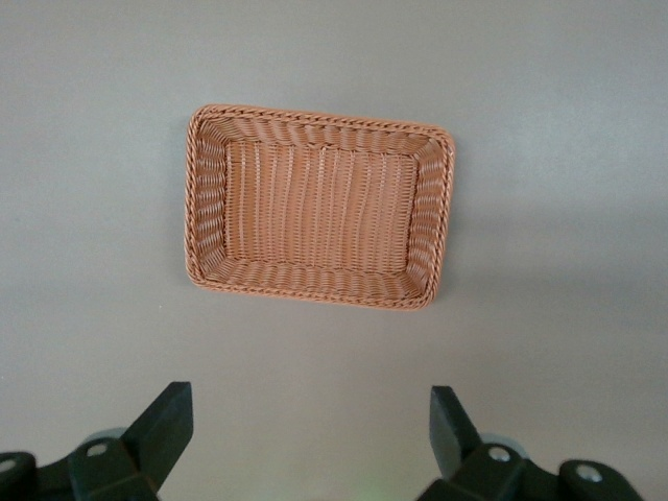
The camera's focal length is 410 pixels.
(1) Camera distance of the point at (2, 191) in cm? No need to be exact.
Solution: 60 centimeters
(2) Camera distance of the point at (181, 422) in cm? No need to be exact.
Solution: 14 centimeters
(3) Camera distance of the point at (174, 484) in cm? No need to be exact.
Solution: 68 centimeters
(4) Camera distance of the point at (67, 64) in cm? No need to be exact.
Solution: 56 centimeters
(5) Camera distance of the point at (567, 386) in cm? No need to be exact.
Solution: 63 centimeters
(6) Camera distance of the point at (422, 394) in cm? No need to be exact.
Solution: 64 centimeters
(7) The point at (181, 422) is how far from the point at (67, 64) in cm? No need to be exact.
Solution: 63 centimeters
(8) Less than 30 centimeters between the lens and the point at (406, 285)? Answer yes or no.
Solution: No
